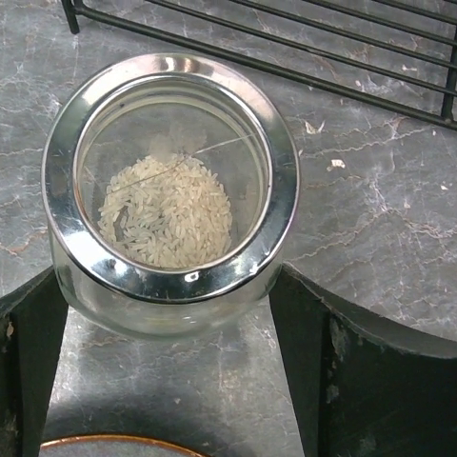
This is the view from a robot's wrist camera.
Where's the round teal glazed plate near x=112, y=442 relative to the claw, left or right? Format: JSON
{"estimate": "left"}

